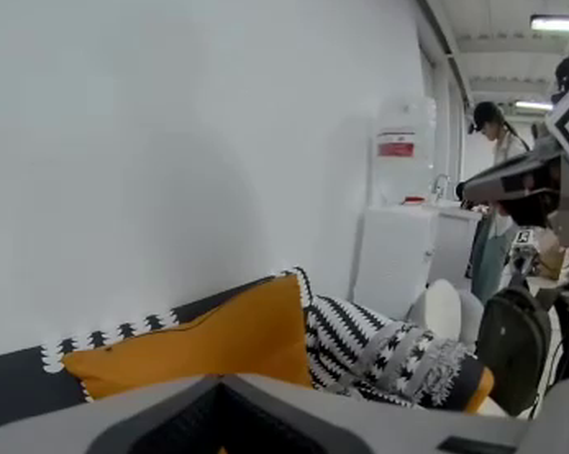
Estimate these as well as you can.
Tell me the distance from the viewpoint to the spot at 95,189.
349 millimetres

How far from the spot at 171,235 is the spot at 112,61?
367 millimetres

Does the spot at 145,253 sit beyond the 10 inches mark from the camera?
yep

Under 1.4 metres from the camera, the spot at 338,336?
yep

